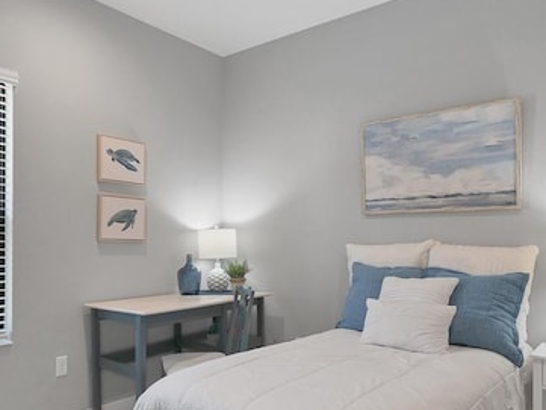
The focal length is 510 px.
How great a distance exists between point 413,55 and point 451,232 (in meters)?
1.14

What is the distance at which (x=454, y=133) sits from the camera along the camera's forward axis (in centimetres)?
315

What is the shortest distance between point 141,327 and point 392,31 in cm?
246

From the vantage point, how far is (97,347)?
122 inches

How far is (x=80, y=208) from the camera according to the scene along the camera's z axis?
10.2ft

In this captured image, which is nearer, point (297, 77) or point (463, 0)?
point (463, 0)

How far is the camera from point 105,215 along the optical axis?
3222 millimetres

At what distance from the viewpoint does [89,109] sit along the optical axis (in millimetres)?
3204

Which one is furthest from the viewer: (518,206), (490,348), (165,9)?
(165,9)

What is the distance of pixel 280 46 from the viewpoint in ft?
13.1

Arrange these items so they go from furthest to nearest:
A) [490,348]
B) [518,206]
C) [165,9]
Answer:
[165,9]
[518,206]
[490,348]

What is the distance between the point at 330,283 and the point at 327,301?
132mm

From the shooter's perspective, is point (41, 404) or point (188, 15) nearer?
point (41, 404)

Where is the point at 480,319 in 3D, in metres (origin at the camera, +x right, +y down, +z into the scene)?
(0.97, 0.55, 2.48)

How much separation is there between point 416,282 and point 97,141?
2111mm

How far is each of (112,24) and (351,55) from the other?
163 centimetres

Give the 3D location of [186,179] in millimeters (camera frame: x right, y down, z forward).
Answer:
(-673, -194, 3899)

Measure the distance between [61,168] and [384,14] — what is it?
2307mm

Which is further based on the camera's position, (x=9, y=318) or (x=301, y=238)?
(x=301, y=238)

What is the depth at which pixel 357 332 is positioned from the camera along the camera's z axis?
2827mm

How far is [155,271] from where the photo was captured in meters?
3.59

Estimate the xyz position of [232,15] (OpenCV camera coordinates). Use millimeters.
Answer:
(-294, -1299, 3600)

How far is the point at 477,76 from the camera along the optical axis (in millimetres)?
3134
